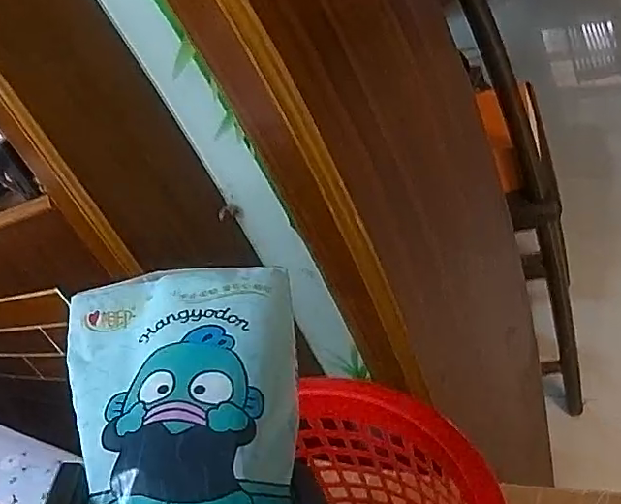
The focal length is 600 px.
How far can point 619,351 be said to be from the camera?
3.757 ft

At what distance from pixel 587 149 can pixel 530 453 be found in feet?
4.15

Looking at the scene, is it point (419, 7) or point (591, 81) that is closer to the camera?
point (419, 7)

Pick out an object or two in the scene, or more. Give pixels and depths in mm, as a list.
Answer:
- teal cartoon-printed pack [187,423]: 101 mm

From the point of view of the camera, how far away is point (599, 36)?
2.34 meters

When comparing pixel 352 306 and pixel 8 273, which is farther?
pixel 8 273

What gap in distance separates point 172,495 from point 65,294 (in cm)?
59.4

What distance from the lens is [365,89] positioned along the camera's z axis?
39.2 cm

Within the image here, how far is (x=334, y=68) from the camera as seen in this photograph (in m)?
0.36

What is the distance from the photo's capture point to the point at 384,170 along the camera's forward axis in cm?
40.5

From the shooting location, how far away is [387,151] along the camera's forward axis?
0.41 metres

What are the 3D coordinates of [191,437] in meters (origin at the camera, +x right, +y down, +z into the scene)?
(-0.020, 0.033, 0.100)

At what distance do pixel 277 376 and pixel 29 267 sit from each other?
23.36 inches

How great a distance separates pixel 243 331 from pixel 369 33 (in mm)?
344

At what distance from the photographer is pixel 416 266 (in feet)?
1.45

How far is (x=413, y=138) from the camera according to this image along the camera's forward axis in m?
0.45

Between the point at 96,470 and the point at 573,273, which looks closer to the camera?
the point at 96,470

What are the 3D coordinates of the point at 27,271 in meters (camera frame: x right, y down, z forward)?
(-0.320, 0.018, 0.626)
